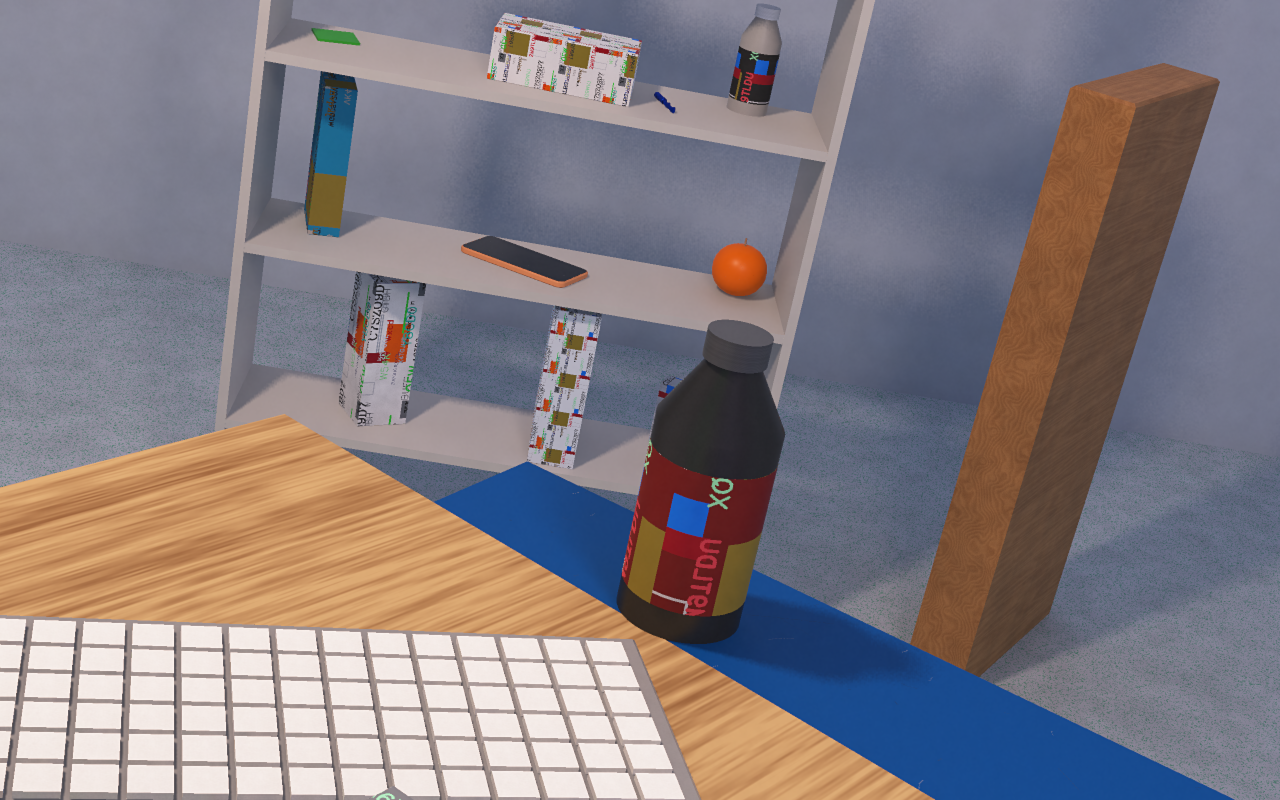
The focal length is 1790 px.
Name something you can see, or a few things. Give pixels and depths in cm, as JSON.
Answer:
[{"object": "keyboard", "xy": [325, 714], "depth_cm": 69.0}]

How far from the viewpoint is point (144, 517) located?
836 millimetres

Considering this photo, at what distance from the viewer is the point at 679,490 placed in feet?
2.62

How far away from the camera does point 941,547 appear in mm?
2385

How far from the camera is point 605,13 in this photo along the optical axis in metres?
3.15

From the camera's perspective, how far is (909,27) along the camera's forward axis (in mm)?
3167

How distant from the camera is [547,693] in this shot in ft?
2.41

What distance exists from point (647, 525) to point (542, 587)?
6.7 cm

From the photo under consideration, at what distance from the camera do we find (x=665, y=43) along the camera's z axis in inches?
124.81

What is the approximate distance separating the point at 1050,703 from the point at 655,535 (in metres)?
1.78

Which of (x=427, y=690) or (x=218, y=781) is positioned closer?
(x=218, y=781)

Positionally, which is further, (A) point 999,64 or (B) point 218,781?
(A) point 999,64

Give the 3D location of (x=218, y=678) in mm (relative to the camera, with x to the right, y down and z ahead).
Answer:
(-166, 109, 702)

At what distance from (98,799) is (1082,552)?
8.172 ft

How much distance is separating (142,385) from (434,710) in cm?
225.4

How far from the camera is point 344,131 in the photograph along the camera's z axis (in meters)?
2.16

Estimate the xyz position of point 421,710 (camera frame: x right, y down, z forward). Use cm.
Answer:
(-8.7, 12.3, 71.0)

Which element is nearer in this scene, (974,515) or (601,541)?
(601,541)
